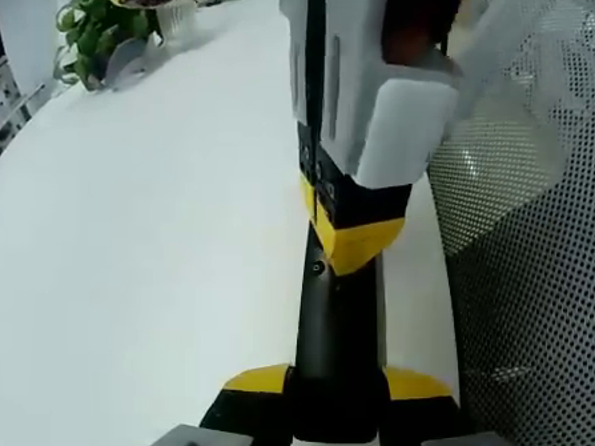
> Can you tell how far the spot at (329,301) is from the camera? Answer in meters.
0.130 meters.
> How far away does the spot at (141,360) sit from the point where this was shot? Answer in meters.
0.134 meters.
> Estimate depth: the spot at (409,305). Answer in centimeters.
13.7 centimeters.
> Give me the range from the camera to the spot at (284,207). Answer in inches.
7.5 inches.
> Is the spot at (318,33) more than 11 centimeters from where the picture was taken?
No.
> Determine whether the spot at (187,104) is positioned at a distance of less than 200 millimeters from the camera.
No.
